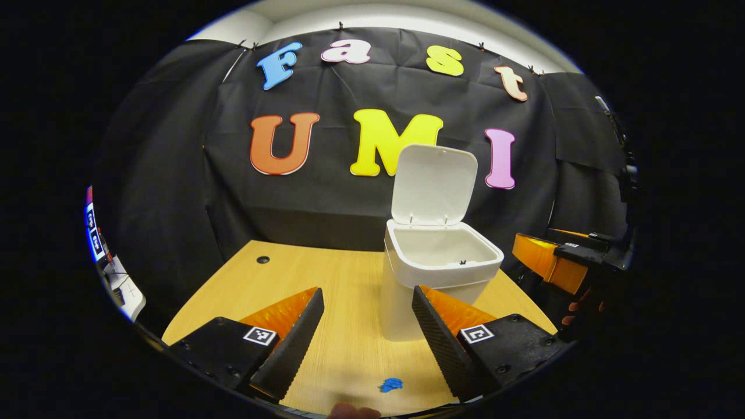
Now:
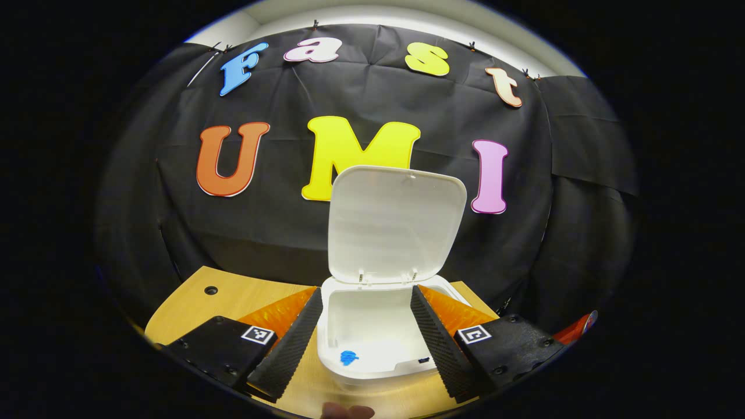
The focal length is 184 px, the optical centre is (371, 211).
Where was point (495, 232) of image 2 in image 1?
[508, 206]
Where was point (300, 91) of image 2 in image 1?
[342, 88]
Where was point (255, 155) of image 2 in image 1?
[309, 140]
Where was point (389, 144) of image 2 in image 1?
[419, 132]
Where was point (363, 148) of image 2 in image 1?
[399, 134]
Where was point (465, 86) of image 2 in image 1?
[477, 83]
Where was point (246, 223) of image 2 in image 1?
[301, 196]
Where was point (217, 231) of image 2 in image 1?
[271, 205]
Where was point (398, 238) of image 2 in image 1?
[436, 190]
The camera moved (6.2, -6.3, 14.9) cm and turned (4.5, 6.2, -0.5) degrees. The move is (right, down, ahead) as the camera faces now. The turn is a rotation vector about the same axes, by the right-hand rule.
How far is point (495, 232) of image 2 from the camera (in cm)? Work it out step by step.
Match in image 1: (508, 206)
Lens distortion: too large to triangulate
Depth ≈ 62.2 cm
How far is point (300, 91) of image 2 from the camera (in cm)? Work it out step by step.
Match in image 1: (342, 88)
Lens distortion: too large to triangulate
Depth ≈ 47.0 cm
